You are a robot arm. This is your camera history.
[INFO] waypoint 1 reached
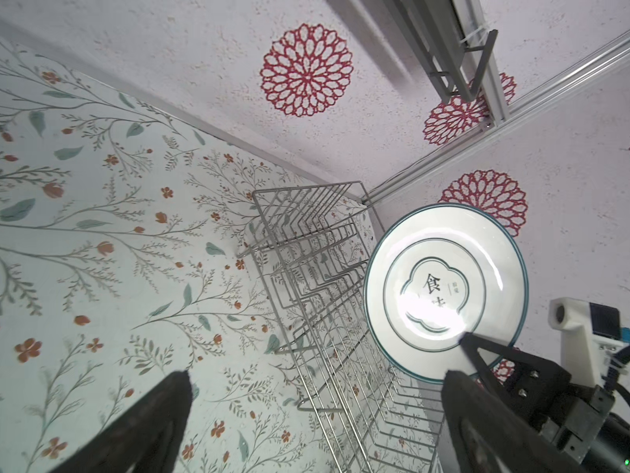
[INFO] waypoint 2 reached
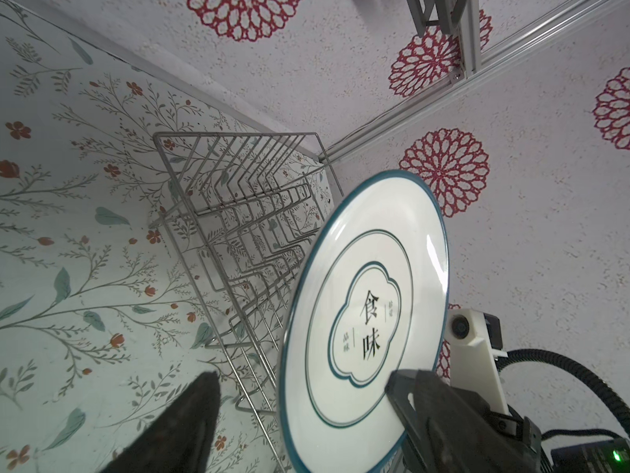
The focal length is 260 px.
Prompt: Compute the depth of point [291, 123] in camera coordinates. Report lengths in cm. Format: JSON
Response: {"result_cm": 65.3}

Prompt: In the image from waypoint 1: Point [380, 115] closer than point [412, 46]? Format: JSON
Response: {"result": false}

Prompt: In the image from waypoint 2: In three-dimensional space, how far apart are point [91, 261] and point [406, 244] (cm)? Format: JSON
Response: {"result_cm": 29.5}

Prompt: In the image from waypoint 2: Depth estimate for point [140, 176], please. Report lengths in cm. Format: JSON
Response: {"result_cm": 32.7}

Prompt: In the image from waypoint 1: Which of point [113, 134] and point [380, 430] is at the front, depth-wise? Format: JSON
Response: {"result": "point [113, 134]"}

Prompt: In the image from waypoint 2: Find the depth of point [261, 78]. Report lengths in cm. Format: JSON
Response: {"result_cm": 50.8}

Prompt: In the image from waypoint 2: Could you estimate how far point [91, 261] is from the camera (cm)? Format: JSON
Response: {"result_cm": 26.3}

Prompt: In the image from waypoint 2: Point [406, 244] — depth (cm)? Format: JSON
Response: {"result_cm": 18.8}

